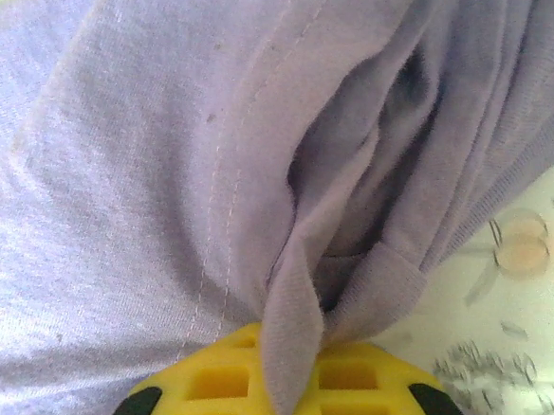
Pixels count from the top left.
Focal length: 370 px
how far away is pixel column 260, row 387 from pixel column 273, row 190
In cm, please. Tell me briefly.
Close to 4.4 centimetres.
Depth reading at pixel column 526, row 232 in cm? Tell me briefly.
Maybe 8.3 centimetres.
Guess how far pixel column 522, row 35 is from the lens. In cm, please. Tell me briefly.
Roughly 8.4 centimetres.
